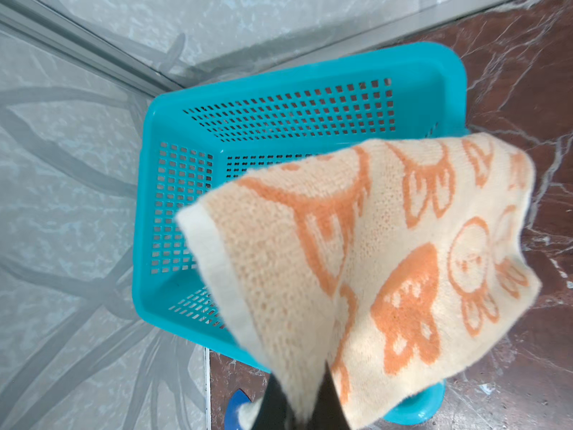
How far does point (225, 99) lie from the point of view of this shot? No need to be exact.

27 centimetres

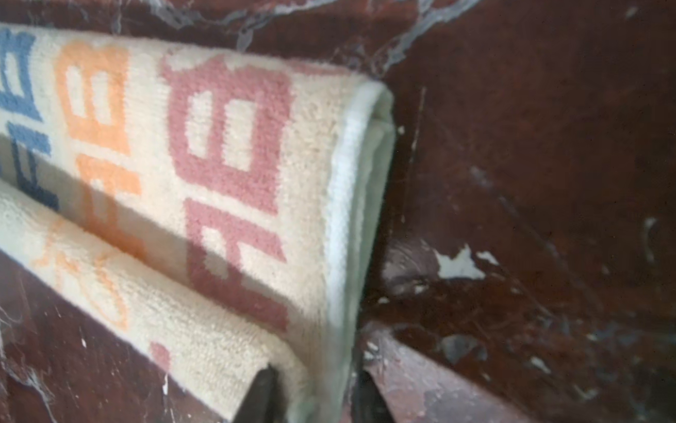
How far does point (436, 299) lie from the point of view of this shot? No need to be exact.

10 centimetres

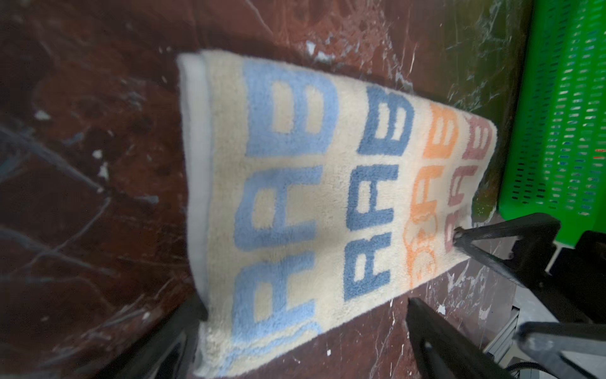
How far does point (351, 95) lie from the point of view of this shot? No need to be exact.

10 centimetres

